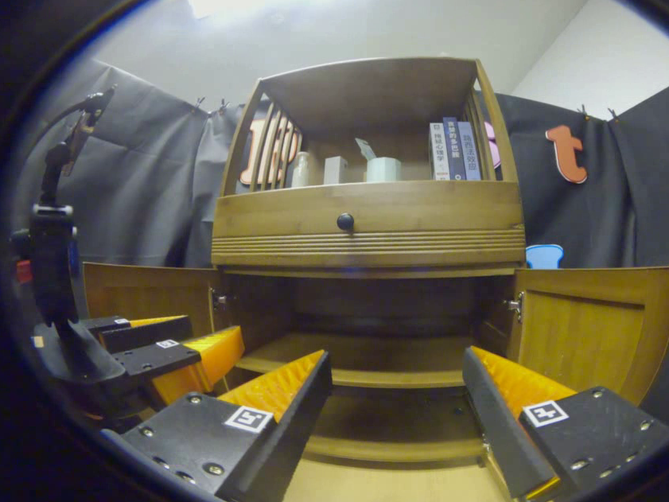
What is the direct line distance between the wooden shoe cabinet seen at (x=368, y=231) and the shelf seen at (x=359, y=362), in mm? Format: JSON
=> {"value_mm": 312}
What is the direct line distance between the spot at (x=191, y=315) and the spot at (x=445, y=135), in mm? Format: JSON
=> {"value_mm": 761}
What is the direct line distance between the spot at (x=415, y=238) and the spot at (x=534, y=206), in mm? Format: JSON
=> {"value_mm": 685}
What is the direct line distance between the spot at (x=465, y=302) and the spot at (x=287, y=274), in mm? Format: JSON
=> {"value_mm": 489}
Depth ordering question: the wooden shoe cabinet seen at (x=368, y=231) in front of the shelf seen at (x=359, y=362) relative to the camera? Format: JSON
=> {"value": true}
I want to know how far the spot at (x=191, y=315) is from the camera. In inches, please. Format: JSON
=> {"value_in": 15}
